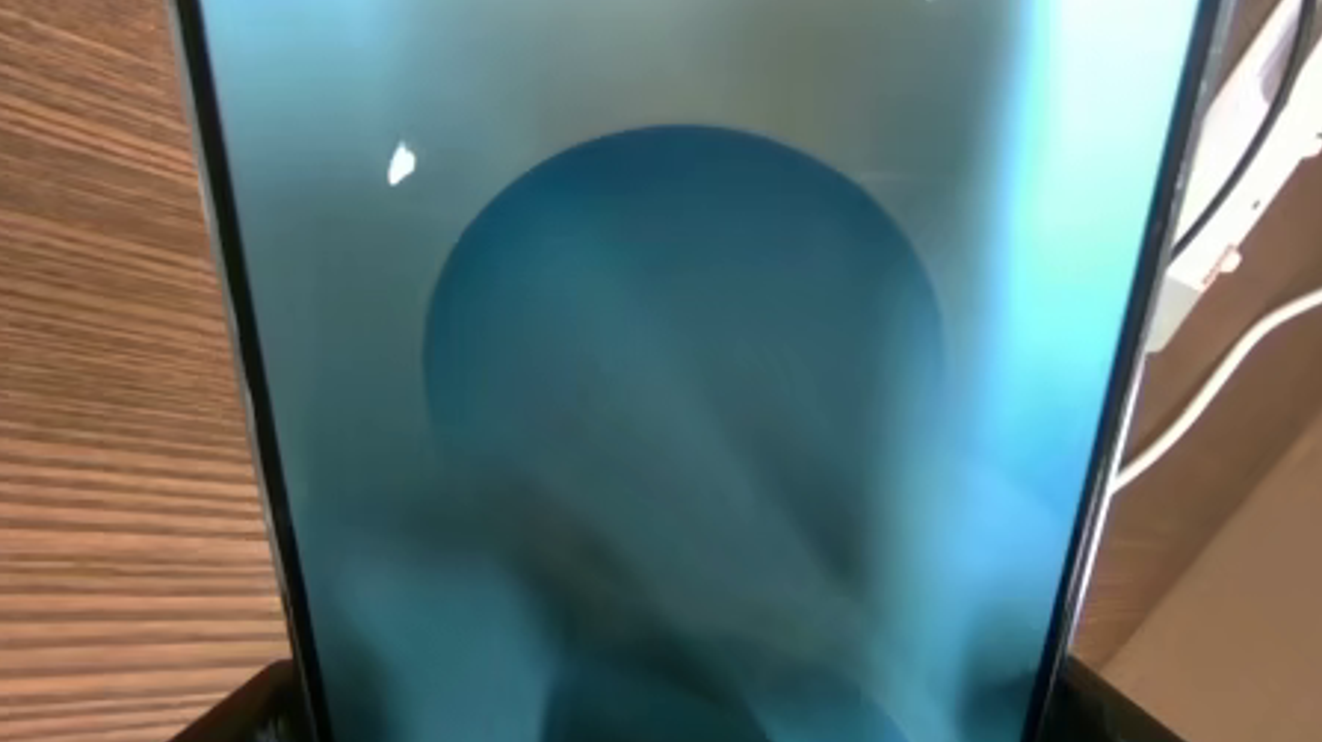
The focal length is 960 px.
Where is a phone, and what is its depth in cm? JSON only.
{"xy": [693, 119], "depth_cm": 7.1}
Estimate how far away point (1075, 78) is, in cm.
7.0
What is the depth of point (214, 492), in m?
0.22
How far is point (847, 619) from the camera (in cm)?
8.7
